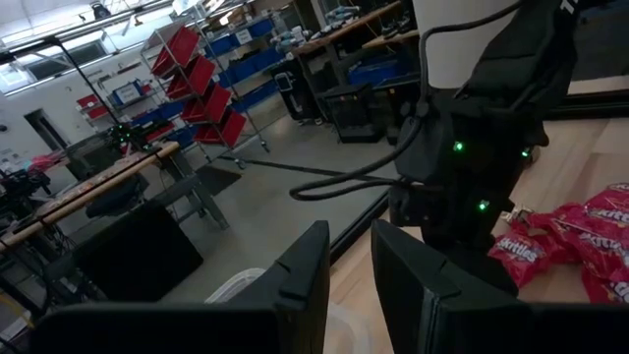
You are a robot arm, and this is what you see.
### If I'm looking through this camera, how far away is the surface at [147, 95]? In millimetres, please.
4819mm

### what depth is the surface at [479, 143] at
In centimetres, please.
26.0cm

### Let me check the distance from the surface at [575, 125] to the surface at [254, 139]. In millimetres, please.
4425mm

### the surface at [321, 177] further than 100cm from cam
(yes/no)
yes

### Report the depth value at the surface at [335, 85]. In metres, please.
3.695m

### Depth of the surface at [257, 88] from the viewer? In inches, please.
191.0in

